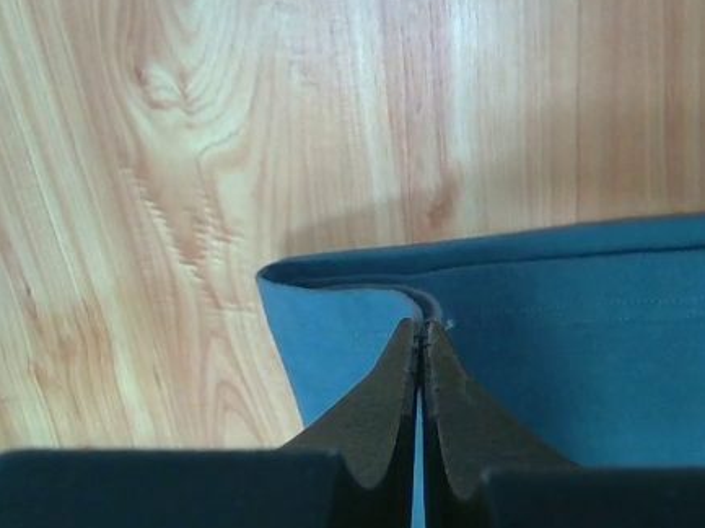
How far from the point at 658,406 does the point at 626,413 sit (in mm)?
11

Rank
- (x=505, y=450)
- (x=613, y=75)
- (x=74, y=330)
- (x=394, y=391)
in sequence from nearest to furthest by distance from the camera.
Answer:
(x=505, y=450)
(x=394, y=391)
(x=613, y=75)
(x=74, y=330)

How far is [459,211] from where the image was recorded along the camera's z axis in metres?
0.20

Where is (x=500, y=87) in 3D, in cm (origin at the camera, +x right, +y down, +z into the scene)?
(4.3, -5.1, 18.0)

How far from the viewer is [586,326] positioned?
19.5cm

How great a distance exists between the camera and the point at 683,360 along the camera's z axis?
0.619 feet

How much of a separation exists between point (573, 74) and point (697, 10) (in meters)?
0.04

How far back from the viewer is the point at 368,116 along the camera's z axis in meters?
0.20

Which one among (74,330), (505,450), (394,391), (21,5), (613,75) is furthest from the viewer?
(74,330)

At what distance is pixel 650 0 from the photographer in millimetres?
159

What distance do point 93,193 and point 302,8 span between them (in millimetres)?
105

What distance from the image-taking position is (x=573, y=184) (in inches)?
7.19

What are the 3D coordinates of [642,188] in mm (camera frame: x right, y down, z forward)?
(84, -22, 176)

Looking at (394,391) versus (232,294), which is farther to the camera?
(232,294)

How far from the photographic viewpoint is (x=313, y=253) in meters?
0.22

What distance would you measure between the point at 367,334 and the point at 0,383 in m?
0.18

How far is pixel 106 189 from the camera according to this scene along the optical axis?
0.24 meters

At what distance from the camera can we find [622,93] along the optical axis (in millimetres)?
169

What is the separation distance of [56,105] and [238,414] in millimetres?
131

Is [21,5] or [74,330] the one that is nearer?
[21,5]

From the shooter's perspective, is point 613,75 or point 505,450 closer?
point 505,450

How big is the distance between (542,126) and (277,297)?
10.6 centimetres

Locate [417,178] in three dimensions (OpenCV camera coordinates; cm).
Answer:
(2.1, -2.7, 19.8)
